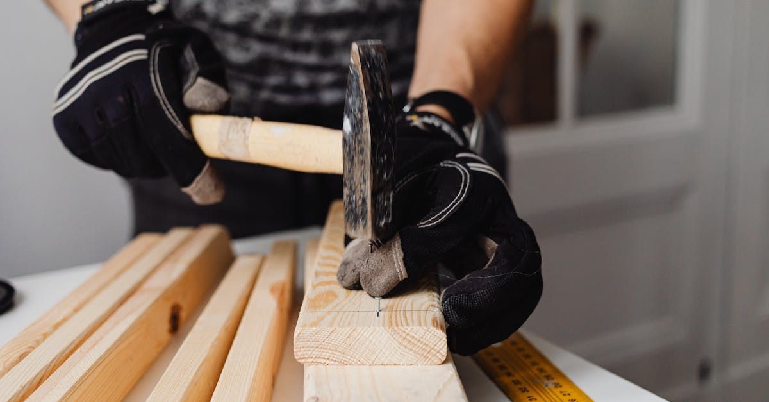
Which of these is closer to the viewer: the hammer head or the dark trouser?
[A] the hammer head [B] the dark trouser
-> [A] the hammer head
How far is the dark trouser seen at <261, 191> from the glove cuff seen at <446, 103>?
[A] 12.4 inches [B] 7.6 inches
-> [A] 12.4 inches
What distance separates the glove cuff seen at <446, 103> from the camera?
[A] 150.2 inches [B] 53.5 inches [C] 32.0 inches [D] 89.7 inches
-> [C] 32.0 inches
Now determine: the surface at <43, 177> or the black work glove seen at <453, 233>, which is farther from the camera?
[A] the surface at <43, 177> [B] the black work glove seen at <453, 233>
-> [A] the surface at <43, 177>
